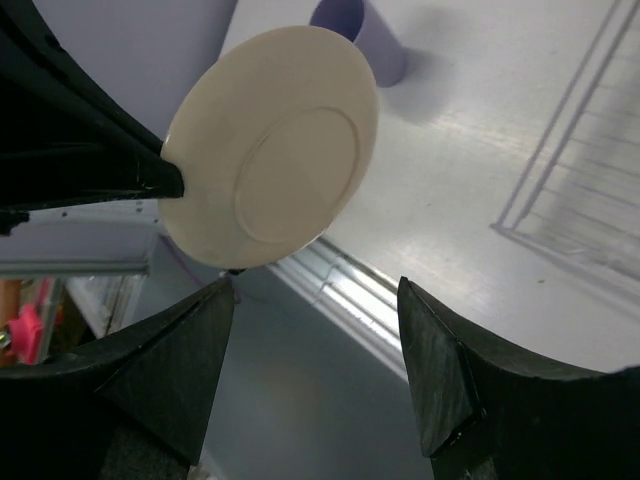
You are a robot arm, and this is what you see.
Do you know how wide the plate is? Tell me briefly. Just about 139 mm.
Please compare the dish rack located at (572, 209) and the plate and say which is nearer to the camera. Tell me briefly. Closer: the plate
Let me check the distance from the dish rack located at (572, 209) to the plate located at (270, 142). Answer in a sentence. I'd say 354 mm.
